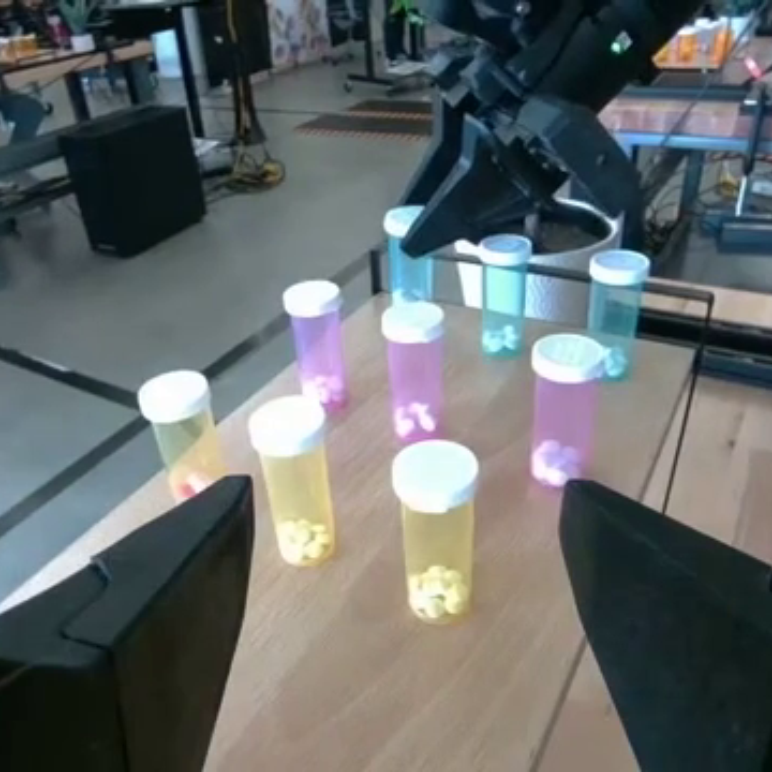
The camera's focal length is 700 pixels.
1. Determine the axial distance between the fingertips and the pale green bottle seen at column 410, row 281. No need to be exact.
305 mm
